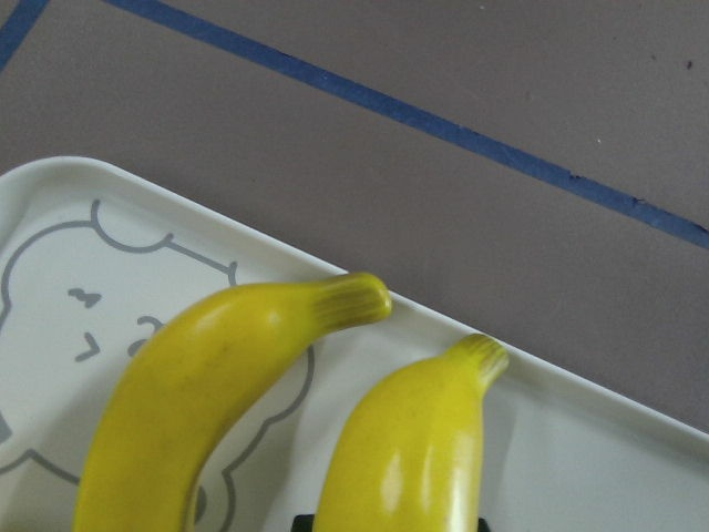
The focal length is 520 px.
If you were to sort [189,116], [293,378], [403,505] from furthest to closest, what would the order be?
1. [189,116]
2. [293,378]
3. [403,505]

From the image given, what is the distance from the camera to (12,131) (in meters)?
0.20

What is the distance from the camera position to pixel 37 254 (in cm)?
18.3

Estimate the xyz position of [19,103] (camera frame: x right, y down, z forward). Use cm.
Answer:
(-13.0, -6.4, 19.8)

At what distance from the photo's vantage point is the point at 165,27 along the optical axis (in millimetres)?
215

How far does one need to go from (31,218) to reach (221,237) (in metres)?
0.07

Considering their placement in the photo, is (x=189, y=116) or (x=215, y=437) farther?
(x=189, y=116)

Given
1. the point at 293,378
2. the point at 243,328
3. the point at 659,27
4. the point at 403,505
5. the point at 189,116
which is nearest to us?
the point at 403,505

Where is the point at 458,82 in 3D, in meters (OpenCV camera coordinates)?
(0.046, -0.083, 0.228)

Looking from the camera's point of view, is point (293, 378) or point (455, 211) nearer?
point (293, 378)

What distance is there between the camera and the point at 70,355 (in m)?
0.18

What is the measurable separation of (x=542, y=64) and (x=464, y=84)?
0.04 m

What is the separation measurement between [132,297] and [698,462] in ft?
0.73

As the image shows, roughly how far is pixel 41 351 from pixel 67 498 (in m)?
0.05

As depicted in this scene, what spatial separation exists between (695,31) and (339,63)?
7.18 inches

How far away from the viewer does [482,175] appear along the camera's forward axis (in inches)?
8.61

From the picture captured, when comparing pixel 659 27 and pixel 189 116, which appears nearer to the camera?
pixel 189 116

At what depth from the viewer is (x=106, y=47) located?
209 mm

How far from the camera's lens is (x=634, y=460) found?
19.6 cm

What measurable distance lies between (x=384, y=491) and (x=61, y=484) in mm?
109

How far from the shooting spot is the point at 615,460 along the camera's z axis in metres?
0.20

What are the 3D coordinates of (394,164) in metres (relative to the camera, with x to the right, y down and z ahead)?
(0.017, -0.043, 0.214)

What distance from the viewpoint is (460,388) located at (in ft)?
0.52
